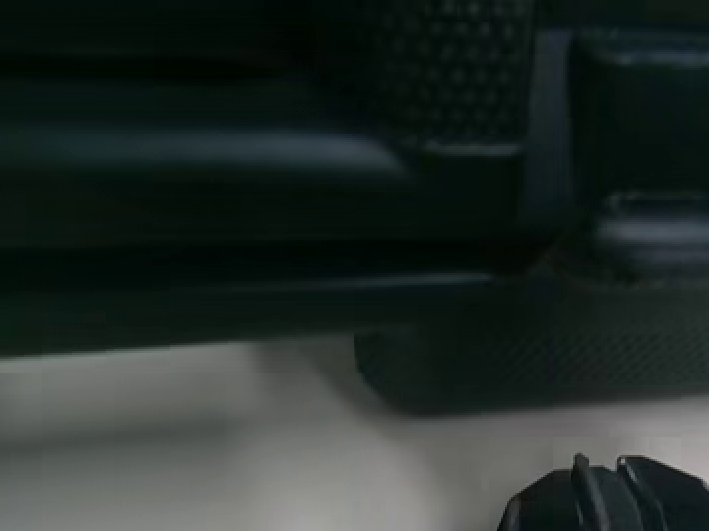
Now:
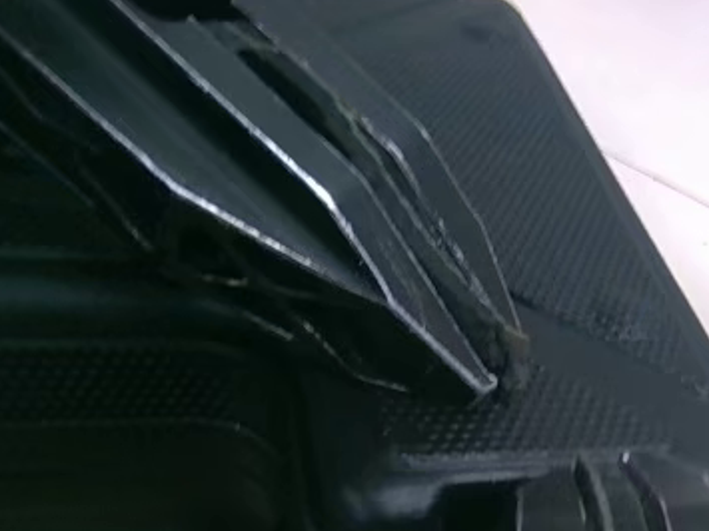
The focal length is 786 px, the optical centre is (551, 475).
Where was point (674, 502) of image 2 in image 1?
on the gripper
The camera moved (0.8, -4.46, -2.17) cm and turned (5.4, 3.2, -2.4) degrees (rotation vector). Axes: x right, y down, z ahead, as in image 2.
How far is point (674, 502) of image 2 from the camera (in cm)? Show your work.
Match in image 1: it moves with the camera, so can't triangulate
Depth ≈ 7.4 cm
